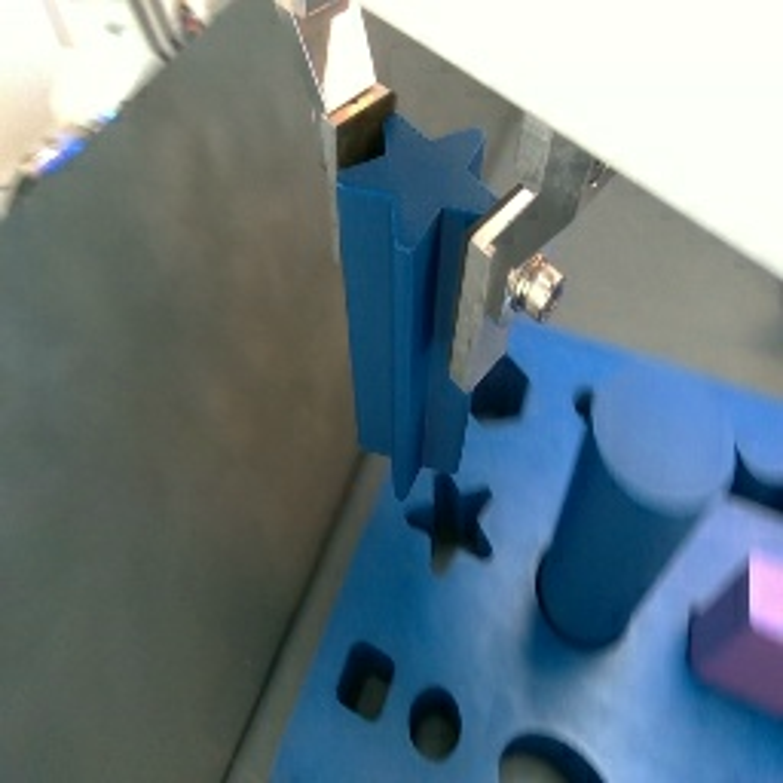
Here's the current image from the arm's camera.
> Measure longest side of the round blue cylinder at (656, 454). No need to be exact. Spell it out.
four inches
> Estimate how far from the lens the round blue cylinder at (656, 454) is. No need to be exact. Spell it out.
six inches
